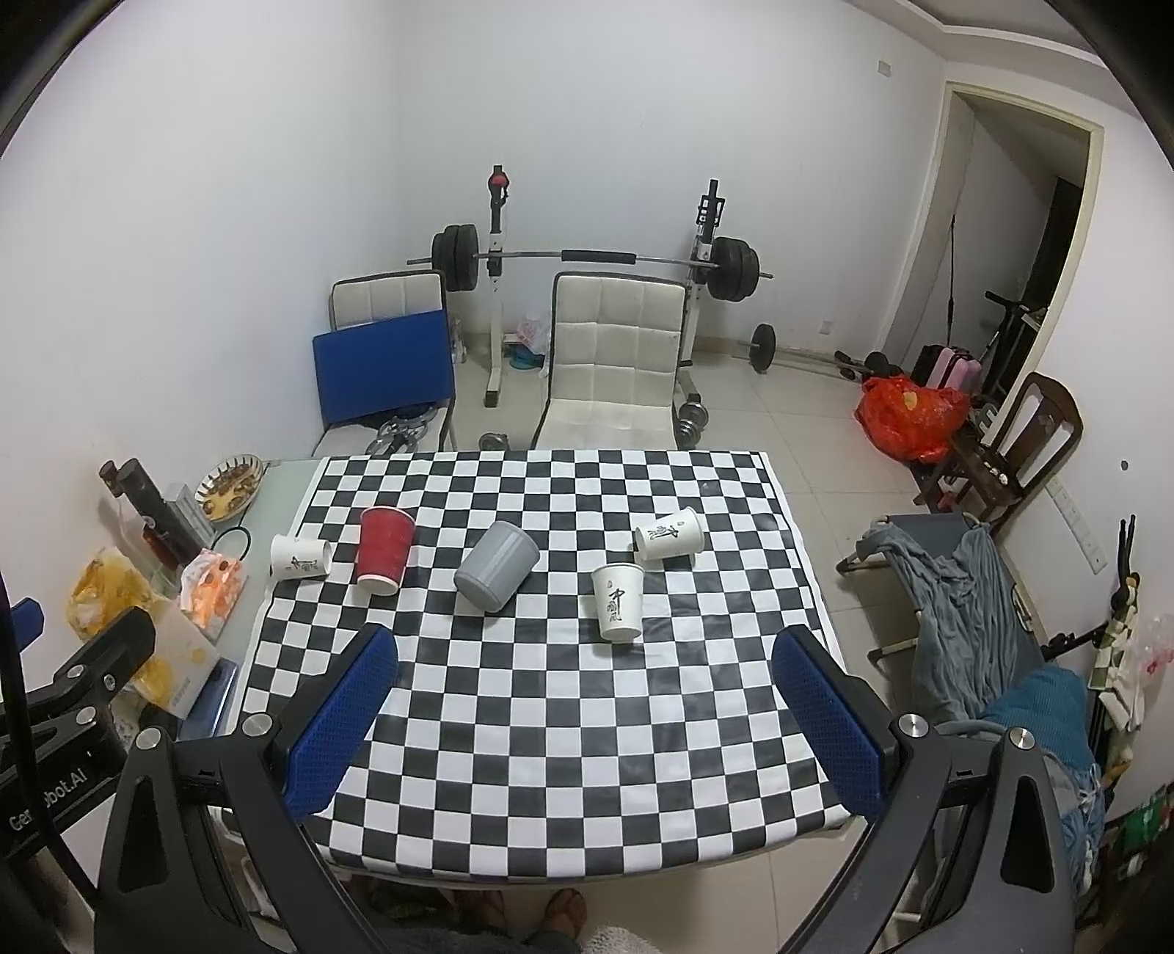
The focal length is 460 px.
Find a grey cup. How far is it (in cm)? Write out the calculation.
Pixel: (495, 568)
Edge pixels: (472, 548), (520, 584)
Size in the image = √((520 − 472)² + (584 − 548)²) = 60 px
Actual size ≈ 8.1 cm
Distance = focal length × actual size / size in the image = 460 × 8.1 / 60 = 62.1 cm
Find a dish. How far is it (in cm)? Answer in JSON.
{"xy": [230, 488], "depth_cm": 72.3}
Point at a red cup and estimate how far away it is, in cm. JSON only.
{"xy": [385, 528], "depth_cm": 61.5}
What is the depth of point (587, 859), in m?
0.397
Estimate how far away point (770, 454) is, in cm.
204.0
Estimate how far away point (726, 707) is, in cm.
53.6
